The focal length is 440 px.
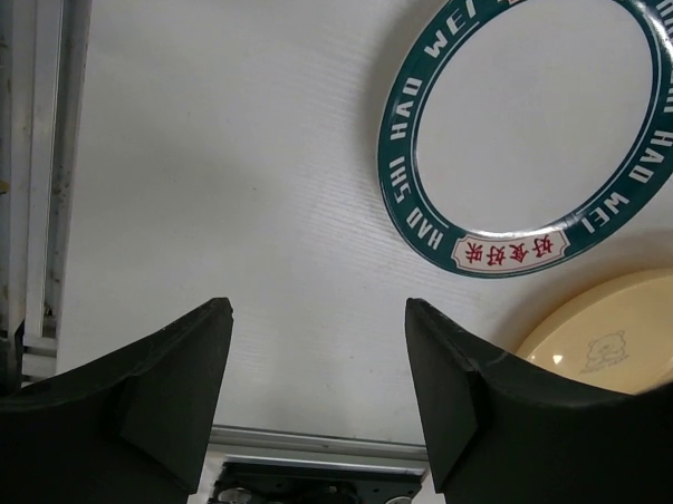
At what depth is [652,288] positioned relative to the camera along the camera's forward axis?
31.1 cm

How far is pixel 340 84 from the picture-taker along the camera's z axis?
212 mm

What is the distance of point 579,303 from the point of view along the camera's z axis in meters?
0.31

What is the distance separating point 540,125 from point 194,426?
224mm

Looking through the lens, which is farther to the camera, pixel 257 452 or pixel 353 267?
pixel 257 452

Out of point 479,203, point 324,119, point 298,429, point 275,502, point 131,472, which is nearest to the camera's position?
point 131,472

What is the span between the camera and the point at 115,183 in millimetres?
223

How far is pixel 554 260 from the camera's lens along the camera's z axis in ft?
0.91

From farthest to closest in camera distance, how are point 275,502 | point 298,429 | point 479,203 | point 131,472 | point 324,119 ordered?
point 275,502 > point 298,429 > point 479,203 > point 324,119 > point 131,472

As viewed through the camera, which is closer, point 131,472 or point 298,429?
point 131,472

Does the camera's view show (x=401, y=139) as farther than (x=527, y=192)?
No

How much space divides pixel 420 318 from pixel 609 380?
338mm

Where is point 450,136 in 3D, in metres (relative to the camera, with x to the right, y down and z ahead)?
(0.060, -0.061, 0.231)

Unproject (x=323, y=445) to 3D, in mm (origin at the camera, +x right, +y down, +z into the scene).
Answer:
(-12, 171, 380)

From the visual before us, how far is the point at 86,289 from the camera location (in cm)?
25.5

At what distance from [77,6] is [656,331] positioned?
43.2 centimetres

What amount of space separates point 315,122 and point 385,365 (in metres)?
0.20

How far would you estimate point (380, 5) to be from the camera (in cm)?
19.6

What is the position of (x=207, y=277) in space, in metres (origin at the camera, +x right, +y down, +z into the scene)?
(-0.078, 0.015, 0.263)

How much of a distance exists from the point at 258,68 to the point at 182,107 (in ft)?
0.13

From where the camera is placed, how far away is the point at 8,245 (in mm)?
282

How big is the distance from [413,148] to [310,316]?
130 millimetres

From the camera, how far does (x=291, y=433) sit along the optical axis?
14.30 inches
